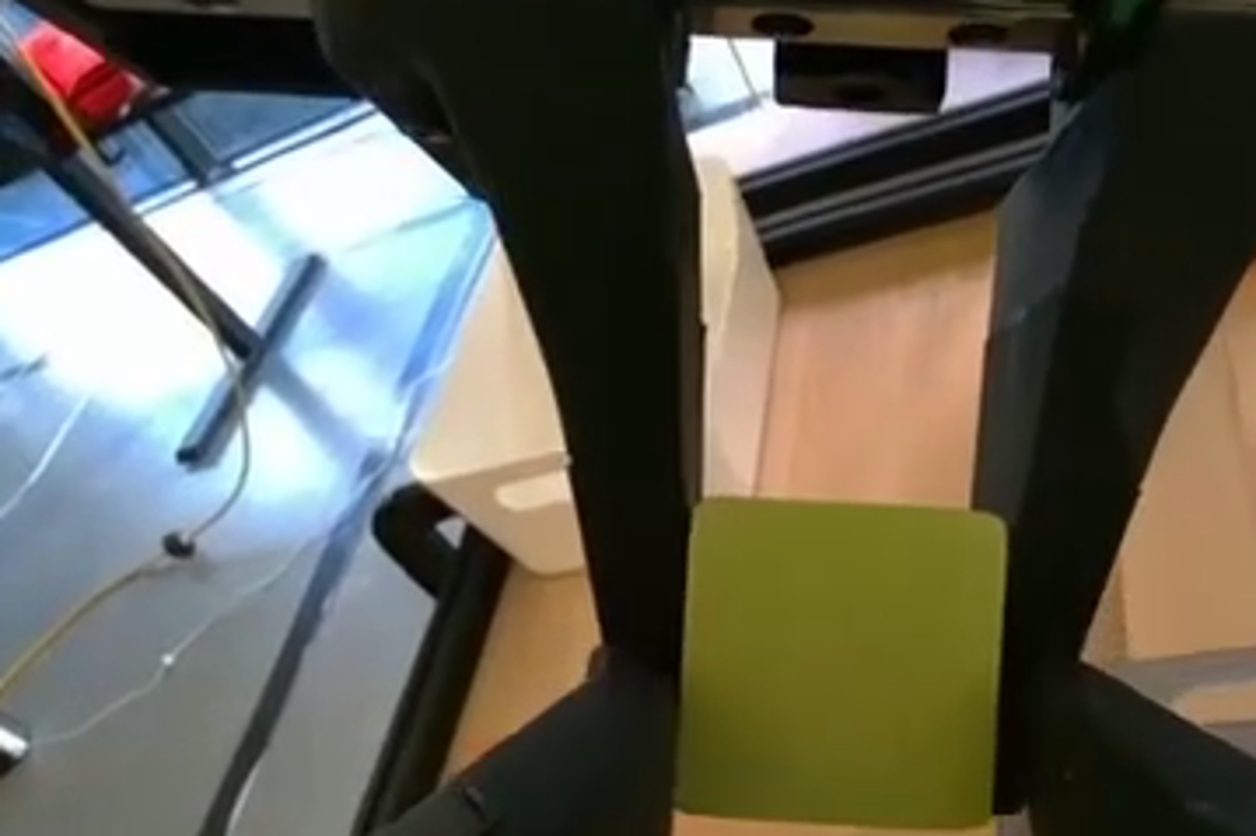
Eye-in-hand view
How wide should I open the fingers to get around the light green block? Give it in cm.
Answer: It's about 3.0 cm across.
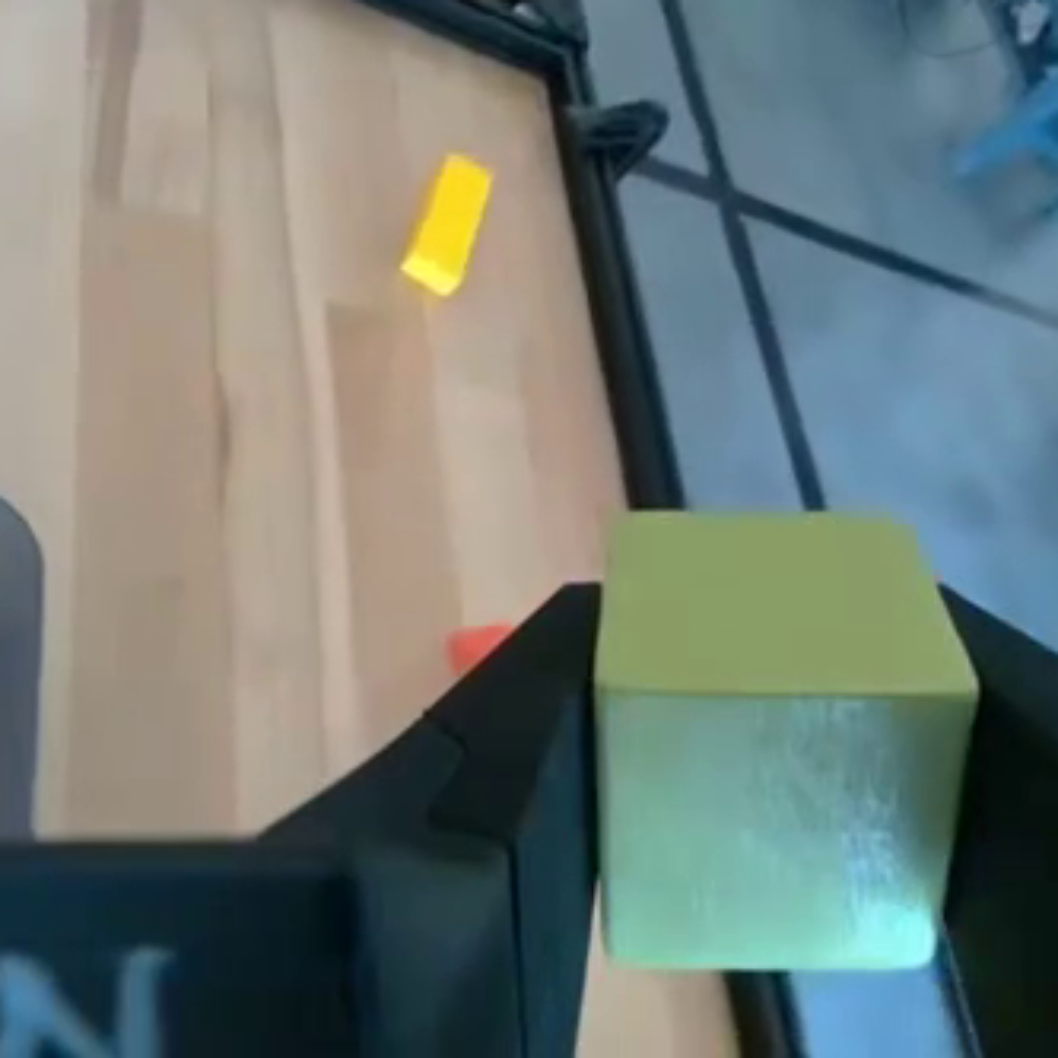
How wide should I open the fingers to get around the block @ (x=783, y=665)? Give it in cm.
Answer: It's about 3.0 cm across.
